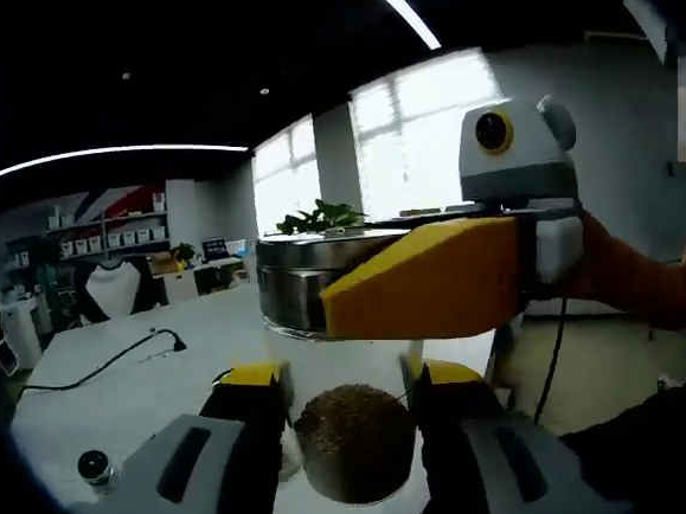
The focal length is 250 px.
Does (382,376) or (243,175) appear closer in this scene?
(382,376)

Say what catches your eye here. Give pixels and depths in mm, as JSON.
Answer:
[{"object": "seasoning bottle", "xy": [351, 439], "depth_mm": 76}]

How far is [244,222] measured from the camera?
451.0 centimetres

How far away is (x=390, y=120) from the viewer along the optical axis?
2.364 metres

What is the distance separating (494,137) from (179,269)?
308.4 cm

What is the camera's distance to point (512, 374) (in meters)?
1.164

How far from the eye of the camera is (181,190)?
4238 mm

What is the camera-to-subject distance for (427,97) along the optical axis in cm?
204.1

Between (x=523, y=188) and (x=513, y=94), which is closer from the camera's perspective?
(x=523, y=188)

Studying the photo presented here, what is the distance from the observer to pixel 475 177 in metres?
0.132

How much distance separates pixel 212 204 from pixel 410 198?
4263 millimetres

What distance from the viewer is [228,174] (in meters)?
4.710

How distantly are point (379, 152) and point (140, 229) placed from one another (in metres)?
4.423

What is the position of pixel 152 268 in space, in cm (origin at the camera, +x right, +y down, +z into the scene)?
(-225.8, 14.4, 230.5)

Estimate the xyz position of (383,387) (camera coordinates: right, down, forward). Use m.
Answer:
(0.014, 0.046, 0.078)

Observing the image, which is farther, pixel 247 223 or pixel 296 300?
pixel 247 223

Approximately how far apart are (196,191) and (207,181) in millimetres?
370

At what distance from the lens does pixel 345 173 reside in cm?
279.7
